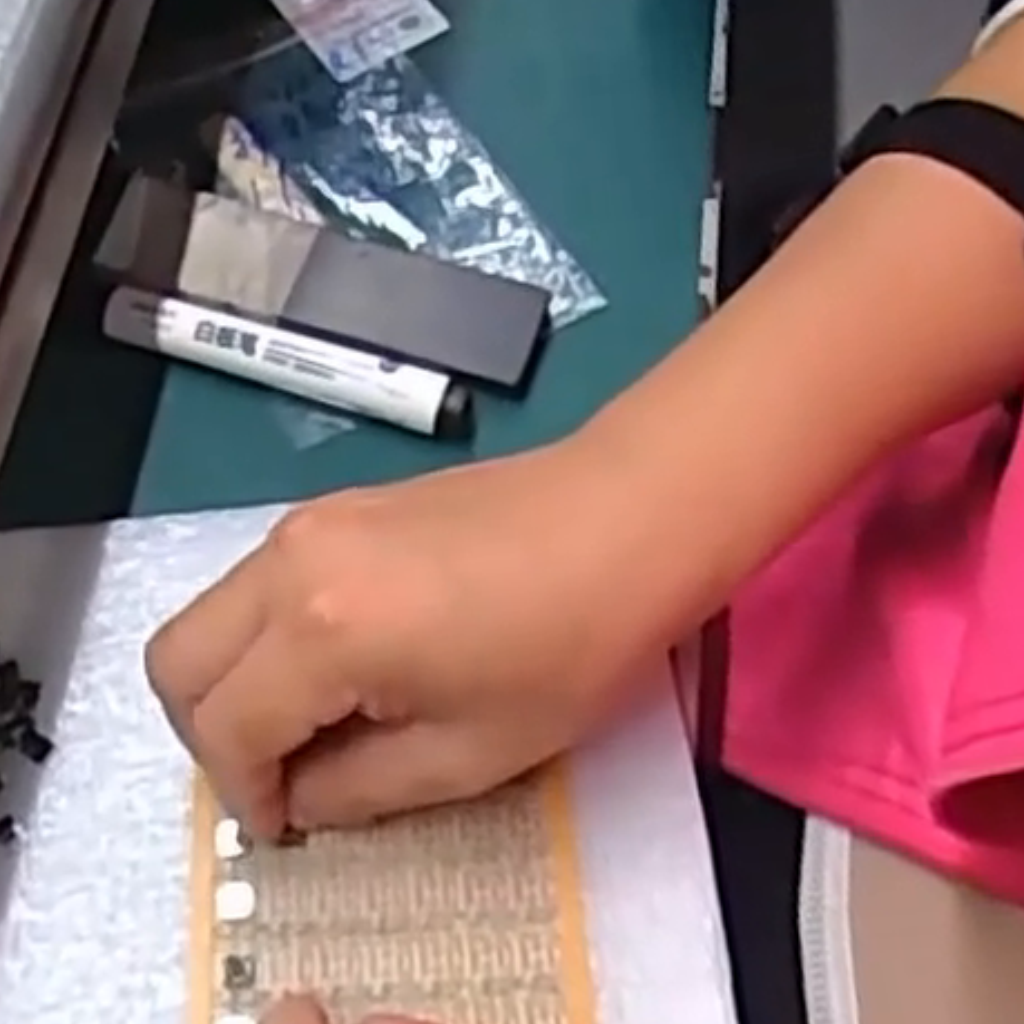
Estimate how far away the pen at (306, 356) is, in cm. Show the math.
Opposite edges: (103, 312), (466, 416)
Real size parallel to the image plane: about 10.3 cm
Size in pixels = sqrt((466 - 103)^2 + (416 - 312)^2) = 378 px
Focal length: about 1580 px
Depth = focal length * real size / size in pixels = 1580 * 10.3 / 378 = 43.1 cm
